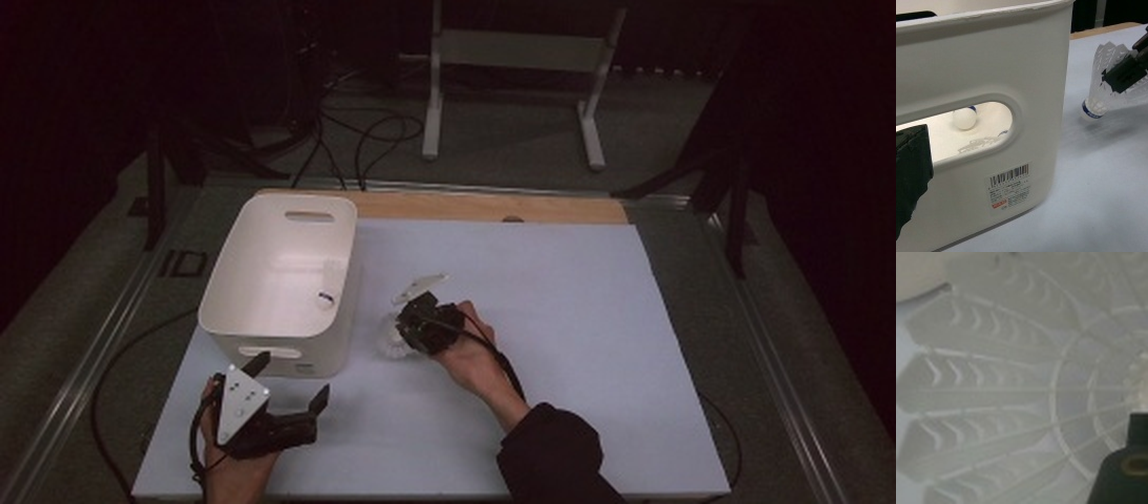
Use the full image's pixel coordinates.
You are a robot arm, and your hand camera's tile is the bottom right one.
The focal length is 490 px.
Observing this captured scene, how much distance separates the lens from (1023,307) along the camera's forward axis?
0.519 feet

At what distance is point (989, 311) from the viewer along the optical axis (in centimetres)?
15.7

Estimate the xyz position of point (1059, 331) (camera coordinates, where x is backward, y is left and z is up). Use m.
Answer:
(-0.161, -0.012, 0.015)

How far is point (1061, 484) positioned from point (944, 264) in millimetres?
76

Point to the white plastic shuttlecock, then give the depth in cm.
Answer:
(1054, 397), 15.6 cm

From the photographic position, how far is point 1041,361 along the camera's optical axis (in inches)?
6.30

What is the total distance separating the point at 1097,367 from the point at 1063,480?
0.125ft

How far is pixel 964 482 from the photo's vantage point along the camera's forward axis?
145 mm

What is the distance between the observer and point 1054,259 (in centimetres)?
15.2

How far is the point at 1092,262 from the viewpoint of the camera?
0.15m

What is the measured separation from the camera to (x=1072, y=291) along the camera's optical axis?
0.522 feet

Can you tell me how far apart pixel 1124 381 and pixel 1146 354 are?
0.01m

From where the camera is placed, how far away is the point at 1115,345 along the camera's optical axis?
159 millimetres

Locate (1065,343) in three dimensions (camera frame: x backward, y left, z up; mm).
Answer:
(-162, -15, 11)

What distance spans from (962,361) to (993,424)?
0.84 inches
